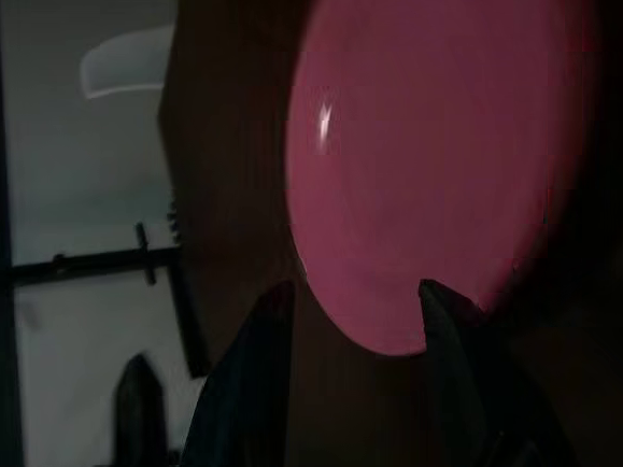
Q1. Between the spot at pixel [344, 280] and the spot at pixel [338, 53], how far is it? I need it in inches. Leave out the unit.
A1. 5.2

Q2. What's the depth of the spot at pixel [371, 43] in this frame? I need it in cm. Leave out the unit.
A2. 23.0

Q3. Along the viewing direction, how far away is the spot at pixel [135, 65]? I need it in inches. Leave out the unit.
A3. 37.7

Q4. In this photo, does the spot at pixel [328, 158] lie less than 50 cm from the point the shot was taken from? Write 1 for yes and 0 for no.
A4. 1

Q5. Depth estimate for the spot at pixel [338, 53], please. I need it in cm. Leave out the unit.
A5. 25.3

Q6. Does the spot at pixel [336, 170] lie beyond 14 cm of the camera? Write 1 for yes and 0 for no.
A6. 1

